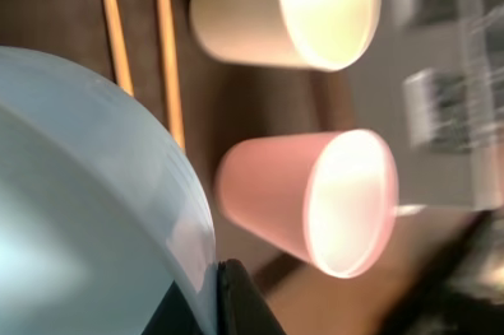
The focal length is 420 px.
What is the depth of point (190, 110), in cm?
25.2
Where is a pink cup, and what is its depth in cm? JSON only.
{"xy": [305, 184], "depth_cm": 19.7}
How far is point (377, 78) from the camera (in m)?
0.320
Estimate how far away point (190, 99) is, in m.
0.252
